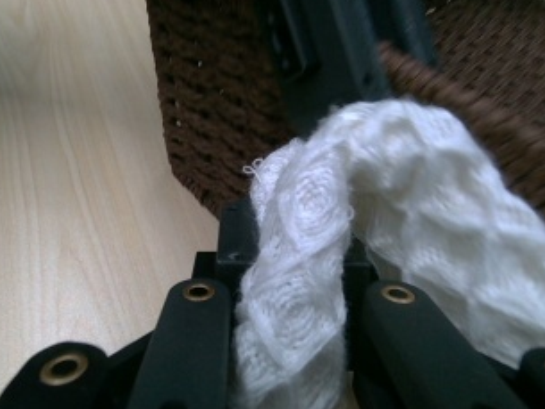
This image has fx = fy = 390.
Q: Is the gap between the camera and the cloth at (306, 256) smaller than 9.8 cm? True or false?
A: true
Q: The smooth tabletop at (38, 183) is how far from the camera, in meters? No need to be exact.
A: ~0.20 m
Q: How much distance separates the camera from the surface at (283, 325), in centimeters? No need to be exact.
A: ~7 cm
